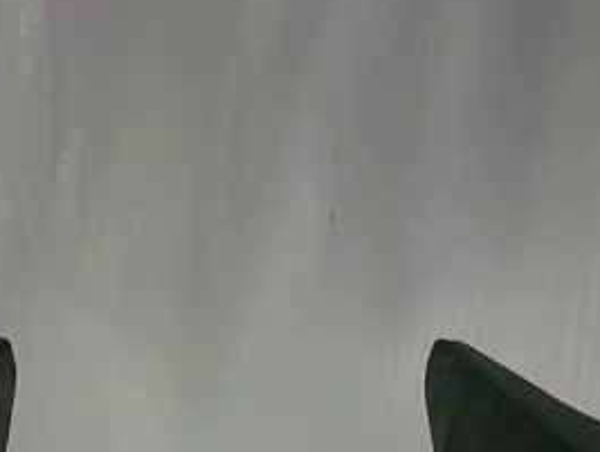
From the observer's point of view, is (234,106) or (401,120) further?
(234,106)

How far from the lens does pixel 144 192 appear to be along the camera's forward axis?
301mm

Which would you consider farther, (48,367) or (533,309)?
(48,367)

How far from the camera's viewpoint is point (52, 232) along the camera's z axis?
32.9cm

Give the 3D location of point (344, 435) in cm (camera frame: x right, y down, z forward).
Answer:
(1.4, 6.7, 28.1)

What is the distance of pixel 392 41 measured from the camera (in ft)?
0.803

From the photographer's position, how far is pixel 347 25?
25.0cm

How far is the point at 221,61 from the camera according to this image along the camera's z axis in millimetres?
274

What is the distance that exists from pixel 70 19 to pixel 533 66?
160mm

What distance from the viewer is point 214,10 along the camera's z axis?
271 millimetres

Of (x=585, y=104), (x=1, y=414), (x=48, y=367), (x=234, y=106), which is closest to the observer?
(x=1, y=414)

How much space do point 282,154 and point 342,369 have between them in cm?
7.0

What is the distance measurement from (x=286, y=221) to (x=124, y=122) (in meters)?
0.070

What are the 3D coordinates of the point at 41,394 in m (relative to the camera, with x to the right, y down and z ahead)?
(-0.107, 0.069, 0.354)

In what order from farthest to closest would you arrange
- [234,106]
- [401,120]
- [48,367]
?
1. [48,367]
2. [234,106]
3. [401,120]

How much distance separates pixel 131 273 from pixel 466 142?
0.133 metres

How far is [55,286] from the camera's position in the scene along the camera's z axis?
33.5cm

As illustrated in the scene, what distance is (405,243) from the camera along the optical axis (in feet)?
0.840

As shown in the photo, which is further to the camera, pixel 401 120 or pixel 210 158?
pixel 210 158

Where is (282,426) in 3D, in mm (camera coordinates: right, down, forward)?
(-6, 67, 294)

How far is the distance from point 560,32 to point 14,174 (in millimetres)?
207

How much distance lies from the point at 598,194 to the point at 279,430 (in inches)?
5.14

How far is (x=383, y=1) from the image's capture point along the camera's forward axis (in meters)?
0.243
